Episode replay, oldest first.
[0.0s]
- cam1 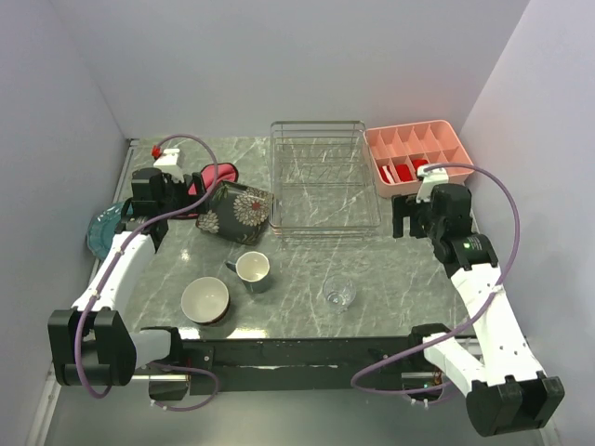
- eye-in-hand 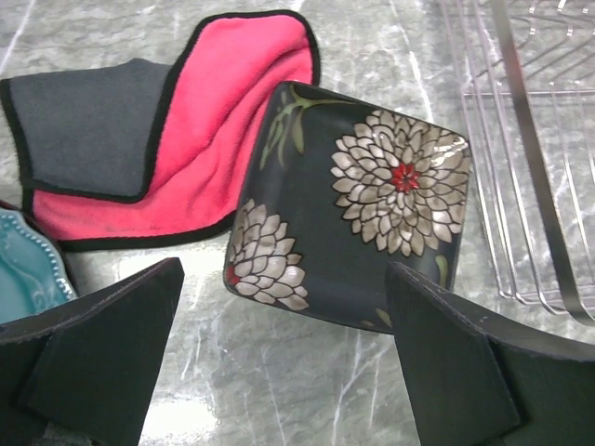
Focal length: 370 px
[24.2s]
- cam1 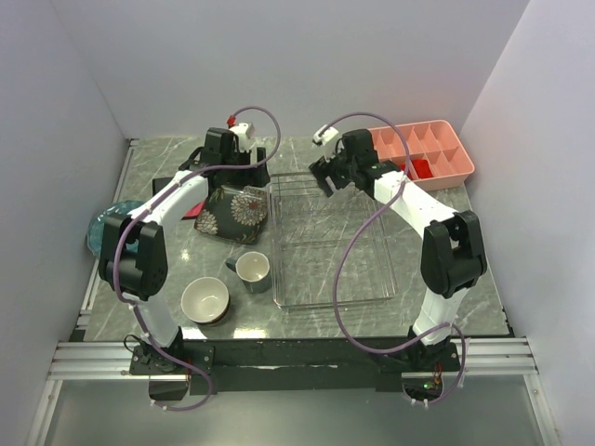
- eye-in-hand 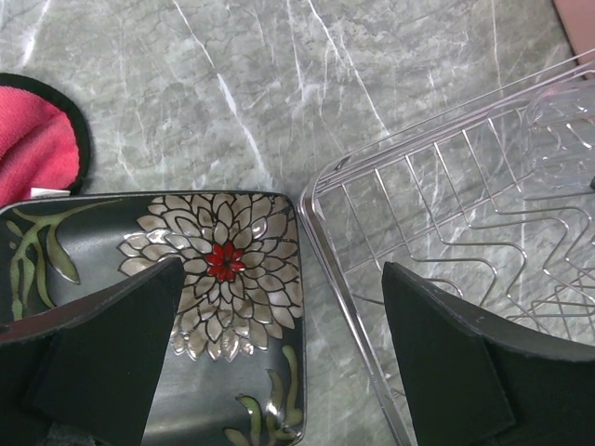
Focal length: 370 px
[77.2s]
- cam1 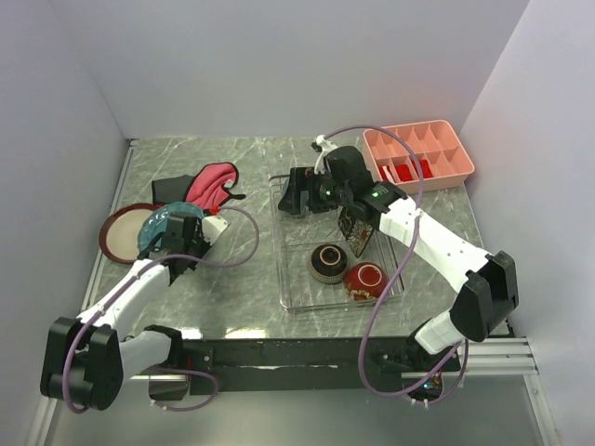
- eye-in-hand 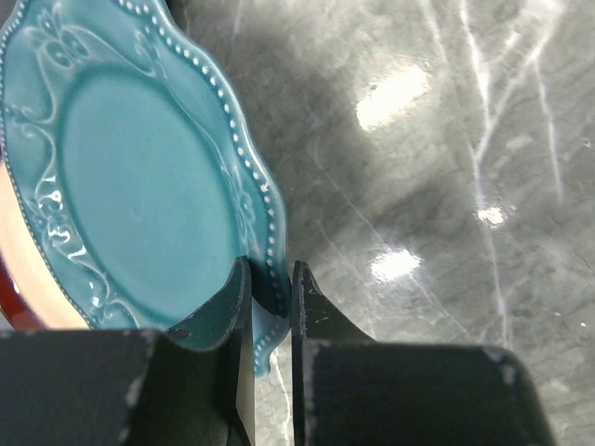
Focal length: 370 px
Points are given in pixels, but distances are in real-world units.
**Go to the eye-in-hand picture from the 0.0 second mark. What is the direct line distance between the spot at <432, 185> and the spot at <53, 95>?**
33.3cm.

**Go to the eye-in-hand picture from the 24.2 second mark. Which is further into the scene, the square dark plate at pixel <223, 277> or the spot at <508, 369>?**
The square dark plate at pixel <223, 277>.

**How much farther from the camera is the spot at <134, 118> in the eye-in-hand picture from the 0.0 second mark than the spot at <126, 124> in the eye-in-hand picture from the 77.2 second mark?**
12.0cm.

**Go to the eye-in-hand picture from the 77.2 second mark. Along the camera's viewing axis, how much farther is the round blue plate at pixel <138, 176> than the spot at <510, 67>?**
3.7cm.

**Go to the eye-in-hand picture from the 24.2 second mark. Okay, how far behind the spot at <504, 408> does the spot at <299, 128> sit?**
23.0cm.

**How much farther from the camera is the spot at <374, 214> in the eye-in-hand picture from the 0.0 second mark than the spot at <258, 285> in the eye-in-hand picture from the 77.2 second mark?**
21.7cm.

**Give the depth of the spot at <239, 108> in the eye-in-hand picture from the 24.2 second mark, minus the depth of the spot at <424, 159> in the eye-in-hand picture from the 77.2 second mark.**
11.4cm.

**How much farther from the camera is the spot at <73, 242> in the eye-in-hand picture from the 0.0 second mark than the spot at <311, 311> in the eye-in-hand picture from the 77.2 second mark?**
19.5cm.

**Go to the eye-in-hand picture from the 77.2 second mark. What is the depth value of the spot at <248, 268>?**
13.2cm.

